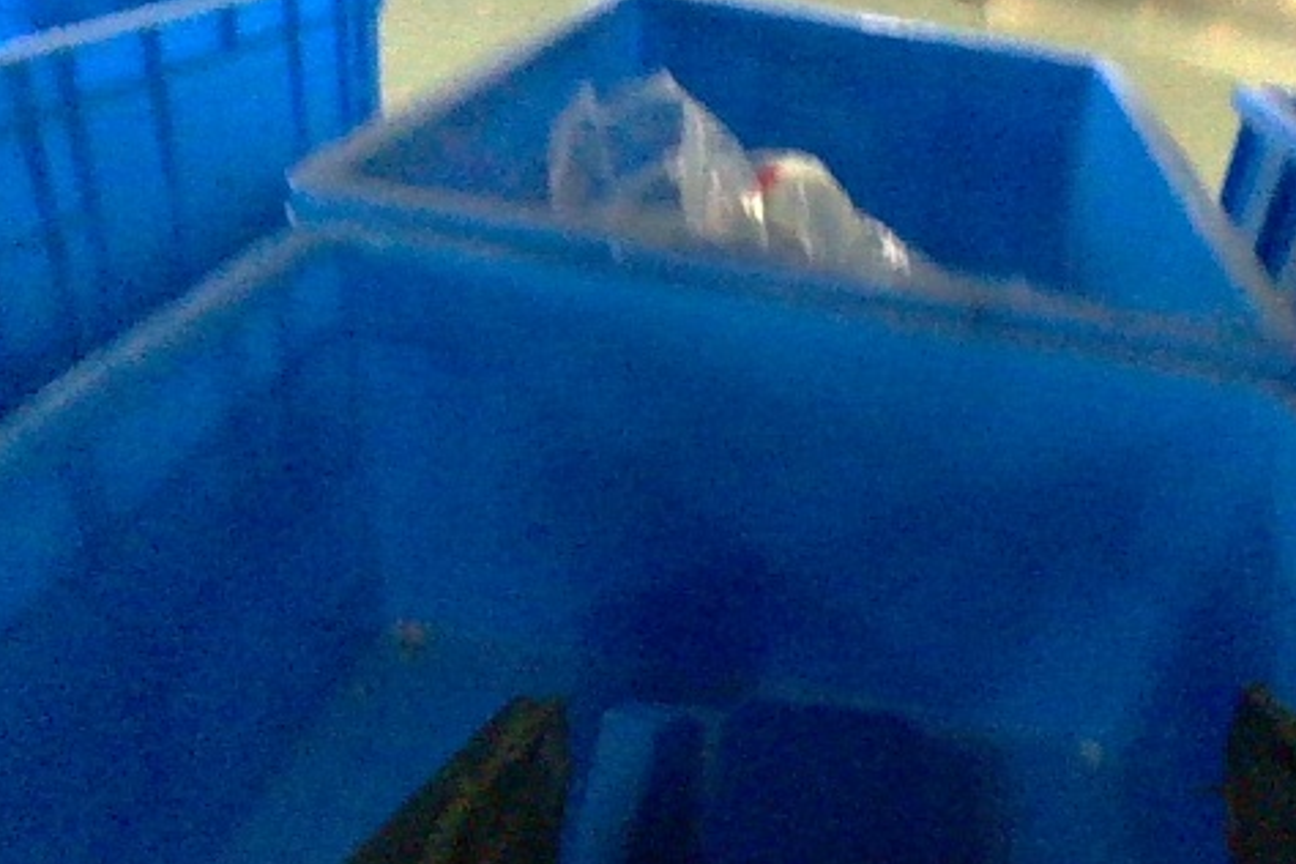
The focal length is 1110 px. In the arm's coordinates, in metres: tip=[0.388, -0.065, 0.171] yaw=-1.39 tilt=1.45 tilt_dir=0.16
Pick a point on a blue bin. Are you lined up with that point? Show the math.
Blue bin: at (149, 523)
Going straight down, the gripper lands: below the image
Gap right in the image ≈ -0.152 m
Gap up in the image ≈ 0.145 m
Image right, in the arm's axes = (cos(yaw), sin(yaw)) = (cos(-1.39), sin(-1.39)) = (0.180, -0.984)
Image up, in the arm's axes = (-sin(yaw), cos(yaw)) = (0.984, 0.180)
Move = gap right · image right + gap up · image up = -0.152 · (0.180, -0.984) + 0.145 · (0.984, 0.180) = (0.115, 0.176) m
Target = tip + move = (0.388, -0.065) + (0.115, 0.176) = (0.503, 0.111) m
Length of the move = √(0.115² + 0.176²) = 0.210 m
Lined up (within 0.02 m)? 0.210 ≥ 0.02, so no
